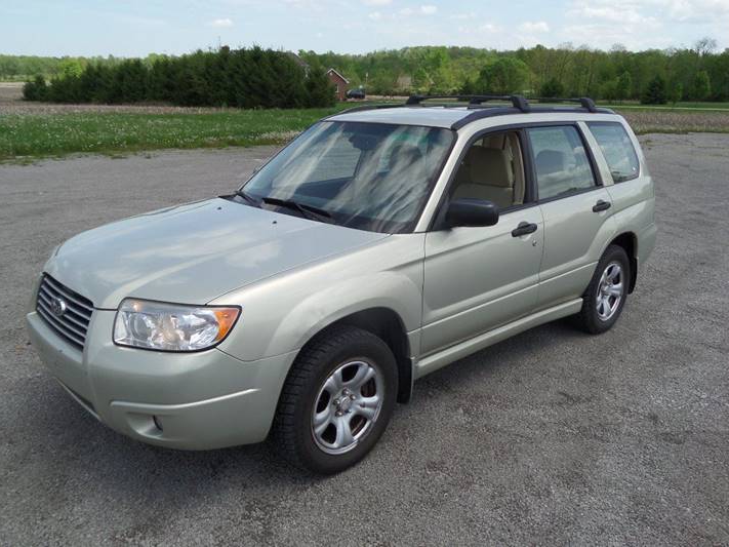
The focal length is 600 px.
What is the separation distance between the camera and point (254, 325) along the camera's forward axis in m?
2.60

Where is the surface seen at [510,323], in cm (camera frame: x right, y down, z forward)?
(98, 34, 407)

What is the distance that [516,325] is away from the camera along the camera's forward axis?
4.12 meters

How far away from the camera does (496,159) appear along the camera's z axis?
4.17m

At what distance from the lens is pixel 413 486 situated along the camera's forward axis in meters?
3.02

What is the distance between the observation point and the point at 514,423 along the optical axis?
144 inches

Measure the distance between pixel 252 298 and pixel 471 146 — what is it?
1.83 m

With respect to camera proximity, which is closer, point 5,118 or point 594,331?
point 594,331

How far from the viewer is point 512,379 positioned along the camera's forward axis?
14.0 ft

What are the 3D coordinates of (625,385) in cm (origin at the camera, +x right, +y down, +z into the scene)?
(182, 78, 420)

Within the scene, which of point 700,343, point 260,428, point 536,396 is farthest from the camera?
point 700,343

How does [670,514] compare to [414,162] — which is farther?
[414,162]

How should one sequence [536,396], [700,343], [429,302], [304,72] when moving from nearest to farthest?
[429,302], [536,396], [700,343], [304,72]

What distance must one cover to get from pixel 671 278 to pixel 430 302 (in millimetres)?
4559

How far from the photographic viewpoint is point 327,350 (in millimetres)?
2841

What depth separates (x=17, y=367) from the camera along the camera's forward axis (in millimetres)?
4157

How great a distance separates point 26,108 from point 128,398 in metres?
41.5

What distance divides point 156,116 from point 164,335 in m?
33.2

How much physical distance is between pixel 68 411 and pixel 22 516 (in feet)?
3.19

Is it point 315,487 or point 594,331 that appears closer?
point 315,487

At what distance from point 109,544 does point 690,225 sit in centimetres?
957

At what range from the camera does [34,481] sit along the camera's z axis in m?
2.96

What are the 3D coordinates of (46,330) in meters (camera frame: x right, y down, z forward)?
(-1.61, 0.29, 3.04)
